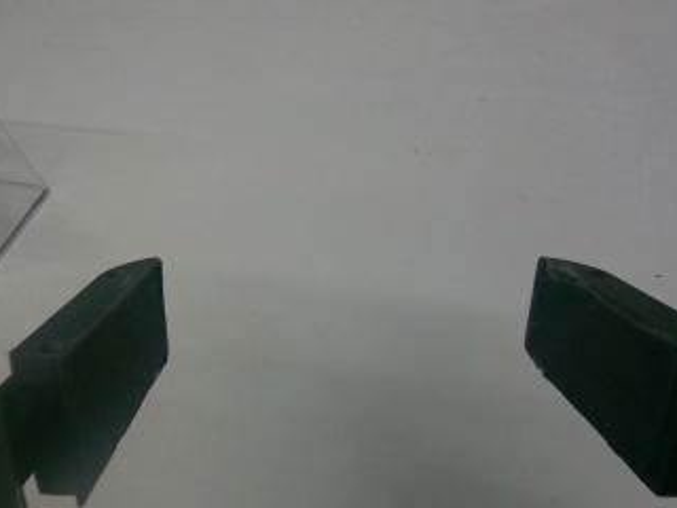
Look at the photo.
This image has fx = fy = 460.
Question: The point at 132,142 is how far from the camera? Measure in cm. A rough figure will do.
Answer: About 24 cm.

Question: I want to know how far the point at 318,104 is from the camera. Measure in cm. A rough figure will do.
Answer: Approximately 25 cm.

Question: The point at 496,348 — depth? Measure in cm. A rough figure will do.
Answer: It's about 16 cm away.

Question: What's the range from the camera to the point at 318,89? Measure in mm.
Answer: It's roughly 254 mm from the lens.

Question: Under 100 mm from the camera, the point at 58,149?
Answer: nope

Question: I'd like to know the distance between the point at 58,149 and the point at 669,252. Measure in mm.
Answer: My estimate is 289 mm.

